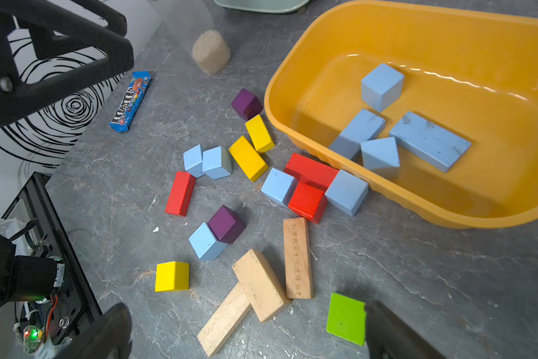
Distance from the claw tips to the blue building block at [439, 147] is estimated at 234 millimeters.
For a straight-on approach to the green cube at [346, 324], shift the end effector 82 millimeters to the right and 104 millimeters down.
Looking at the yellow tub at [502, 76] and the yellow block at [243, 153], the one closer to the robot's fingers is the yellow block.
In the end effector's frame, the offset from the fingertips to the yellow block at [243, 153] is 7 millimeters to the left, 34 millimeters down and 243 millimeters forward.
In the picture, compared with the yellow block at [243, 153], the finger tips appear lower.
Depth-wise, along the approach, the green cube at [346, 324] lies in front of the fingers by 66 millimeters.
